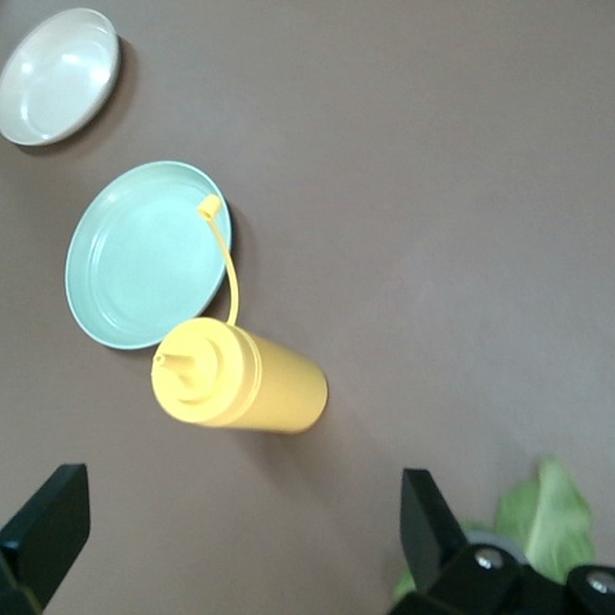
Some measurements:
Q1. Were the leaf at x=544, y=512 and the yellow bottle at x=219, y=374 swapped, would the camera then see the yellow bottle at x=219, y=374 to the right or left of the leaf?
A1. right

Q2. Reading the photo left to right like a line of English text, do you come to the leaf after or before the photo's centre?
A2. after

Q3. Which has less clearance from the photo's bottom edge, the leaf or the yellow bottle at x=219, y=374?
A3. the leaf

